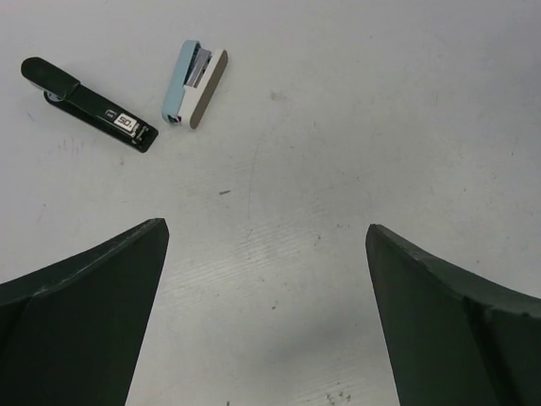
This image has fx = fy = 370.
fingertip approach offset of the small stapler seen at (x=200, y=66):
0.29 meters
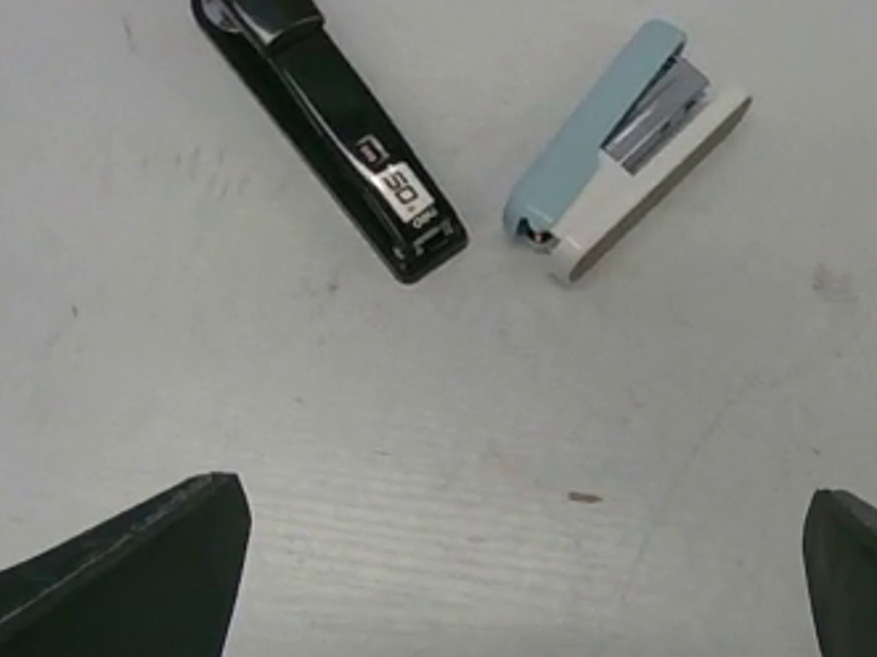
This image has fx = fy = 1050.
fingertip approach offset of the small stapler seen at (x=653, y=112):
0.25 meters
